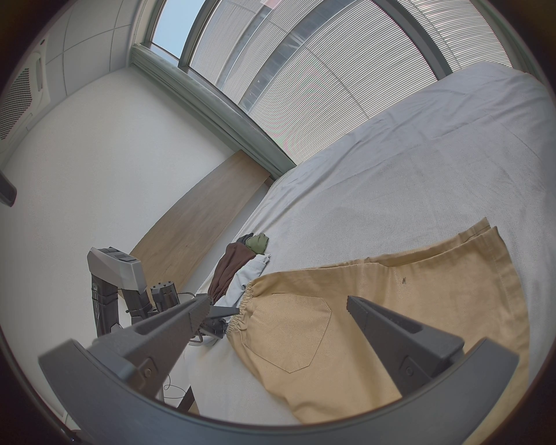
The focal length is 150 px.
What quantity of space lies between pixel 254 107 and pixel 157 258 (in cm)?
138.1

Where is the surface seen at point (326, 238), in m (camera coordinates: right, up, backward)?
(0.116, -0.036, -0.341)

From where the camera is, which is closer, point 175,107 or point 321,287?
point 321,287

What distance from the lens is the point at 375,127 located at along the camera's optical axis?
55.3 centimetres

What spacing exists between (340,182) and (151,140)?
4.726 ft

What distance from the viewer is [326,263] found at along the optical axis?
0.946 feet

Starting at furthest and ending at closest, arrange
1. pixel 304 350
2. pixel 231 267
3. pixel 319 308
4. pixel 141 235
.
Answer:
pixel 141 235
pixel 231 267
pixel 319 308
pixel 304 350

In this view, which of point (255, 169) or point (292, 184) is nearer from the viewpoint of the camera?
point (292, 184)

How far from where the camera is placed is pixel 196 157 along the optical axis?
3.693 ft

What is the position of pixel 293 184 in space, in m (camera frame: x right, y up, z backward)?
(0.098, 0.238, -0.898)

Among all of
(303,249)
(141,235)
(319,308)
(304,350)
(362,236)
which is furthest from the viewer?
(141,235)

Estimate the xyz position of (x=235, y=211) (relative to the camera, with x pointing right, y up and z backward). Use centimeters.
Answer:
(-32.7, 9.3, -114.0)

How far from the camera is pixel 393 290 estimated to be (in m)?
0.148

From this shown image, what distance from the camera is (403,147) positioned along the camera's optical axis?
0.313m

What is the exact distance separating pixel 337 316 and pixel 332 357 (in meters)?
0.057

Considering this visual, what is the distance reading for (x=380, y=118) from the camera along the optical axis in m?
0.583

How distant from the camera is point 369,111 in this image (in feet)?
2.495

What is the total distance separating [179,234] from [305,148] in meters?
1.175

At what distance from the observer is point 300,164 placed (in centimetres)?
115.7

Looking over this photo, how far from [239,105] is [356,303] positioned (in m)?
1.590

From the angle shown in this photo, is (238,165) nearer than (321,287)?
No

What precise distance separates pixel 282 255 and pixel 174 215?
0.850m

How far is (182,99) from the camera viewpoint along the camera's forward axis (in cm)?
105.2
